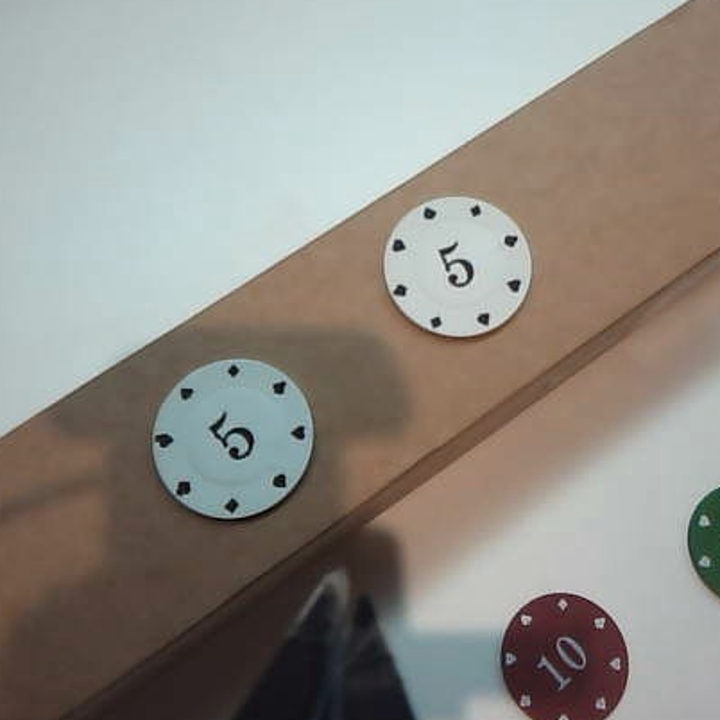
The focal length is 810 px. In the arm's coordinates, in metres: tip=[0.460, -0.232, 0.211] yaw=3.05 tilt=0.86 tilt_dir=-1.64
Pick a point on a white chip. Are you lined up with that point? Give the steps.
White chip: pixel (233, 436)
Going straight down, the gripper lands at: (396, 616)
Offset right in the picture: about -0.038 m
Offset up in the picture: about 0.041 m
Picture right, in the arm's axes = (cos(yaw), sin(yaw)) = (cos(3.05), sin(3.05)) = (-0.996, 0.091)
Picture up, in the arm's axes = (-sin(yaw), cos(yaw)) = (-0.091, -0.996)
Move = offset right * picture right + offset up * picture up = -0.038 * (-0.996, 0.091) + 0.041 * (-0.091, -0.996) = (0.034, -0.044) m
Goal = tip + move = (0.460, -0.232) + (0.034, -0.044) = (0.494, -0.276) m
Distance to move = sqrt(0.034^2 + (-0.044)^2) = 0.056 m
Lined up (within 0.02 m)? 0.056 >= 0.02, so no
